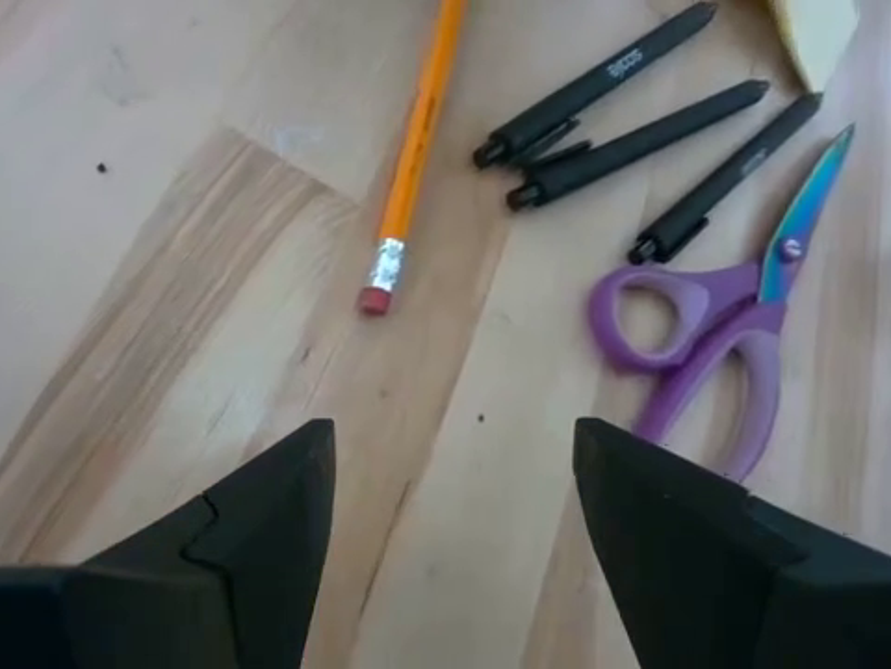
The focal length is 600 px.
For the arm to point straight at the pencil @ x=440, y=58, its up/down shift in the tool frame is 7.4 cm up.
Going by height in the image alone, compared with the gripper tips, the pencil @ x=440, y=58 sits higher.
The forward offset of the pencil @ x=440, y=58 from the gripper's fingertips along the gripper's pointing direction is 10.2 cm.
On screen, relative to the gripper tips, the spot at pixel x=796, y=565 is lower.
